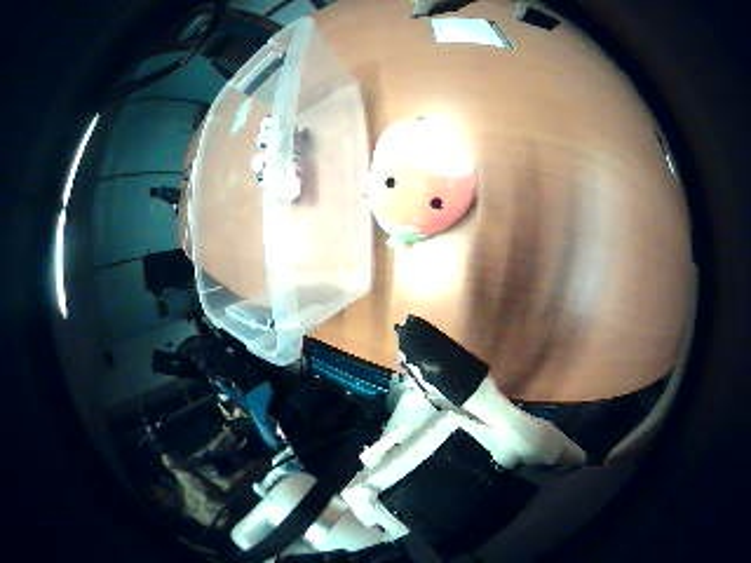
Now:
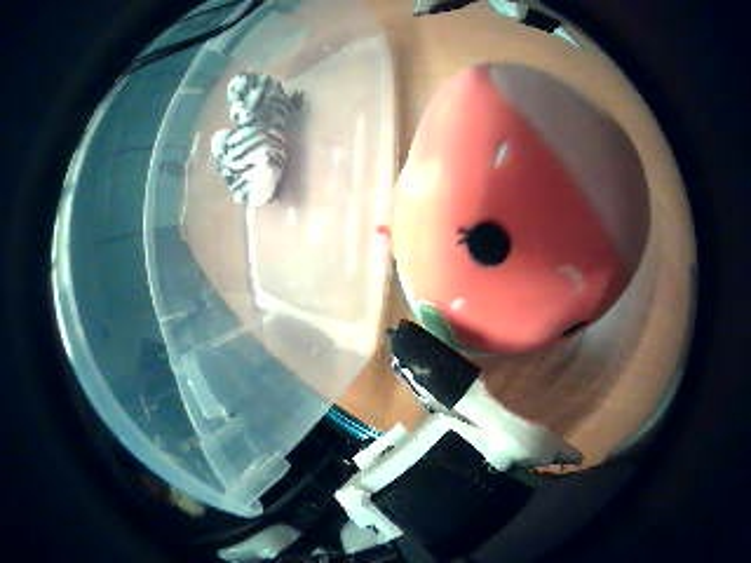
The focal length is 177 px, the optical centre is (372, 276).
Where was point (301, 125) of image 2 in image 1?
[309, 149]
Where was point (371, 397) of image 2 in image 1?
[372, 335]
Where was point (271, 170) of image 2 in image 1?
[297, 180]
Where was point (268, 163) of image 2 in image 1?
[295, 175]
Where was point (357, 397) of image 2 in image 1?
[362, 339]
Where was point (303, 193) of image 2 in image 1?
[316, 195]
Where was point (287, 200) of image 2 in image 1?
[304, 201]
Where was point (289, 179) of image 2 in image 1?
[304, 187]
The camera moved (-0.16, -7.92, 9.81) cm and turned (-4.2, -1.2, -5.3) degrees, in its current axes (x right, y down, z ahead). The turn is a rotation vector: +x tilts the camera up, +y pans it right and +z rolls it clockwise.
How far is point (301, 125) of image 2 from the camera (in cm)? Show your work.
Match in image 1: (309, 149)
Lens distortion: too large to triangulate
Estimated depth: about 16.6 cm
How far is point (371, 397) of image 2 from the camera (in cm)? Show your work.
Match in image 1: (372, 335)
Lens distortion: too large to triangulate
Estimated depth: about 20.2 cm
